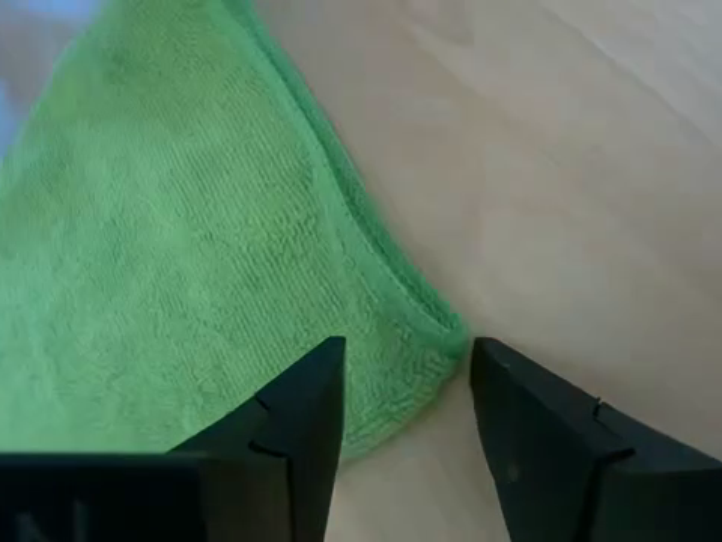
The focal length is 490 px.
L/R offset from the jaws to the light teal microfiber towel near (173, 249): left: 3.1 inches
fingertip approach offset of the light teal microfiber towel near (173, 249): 2.5 inches
